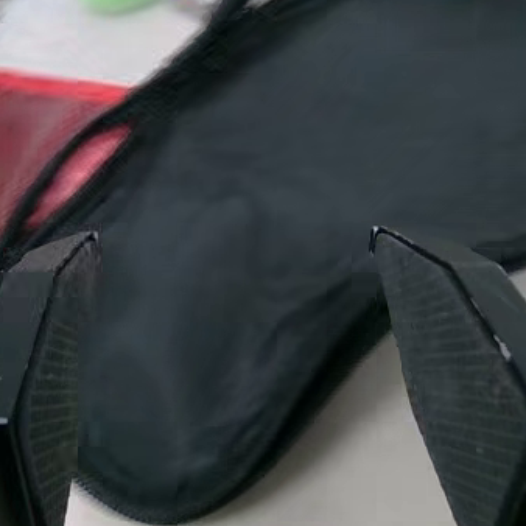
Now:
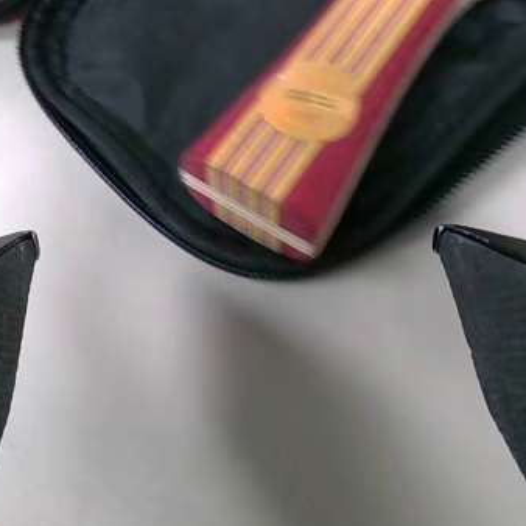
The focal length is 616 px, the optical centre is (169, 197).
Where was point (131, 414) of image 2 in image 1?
out of view
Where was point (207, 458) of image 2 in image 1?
out of view
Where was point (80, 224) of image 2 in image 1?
hidden
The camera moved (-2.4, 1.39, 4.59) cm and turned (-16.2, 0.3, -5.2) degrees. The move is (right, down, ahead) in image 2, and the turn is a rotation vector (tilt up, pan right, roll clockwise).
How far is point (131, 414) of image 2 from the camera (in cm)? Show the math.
Match in image 1: out of view, so can't triangulate
Depth ≈ 13.1 cm
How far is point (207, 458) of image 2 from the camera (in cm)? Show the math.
Match in image 1: out of view, so can't triangulate
Depth ≈ 12.6 cm
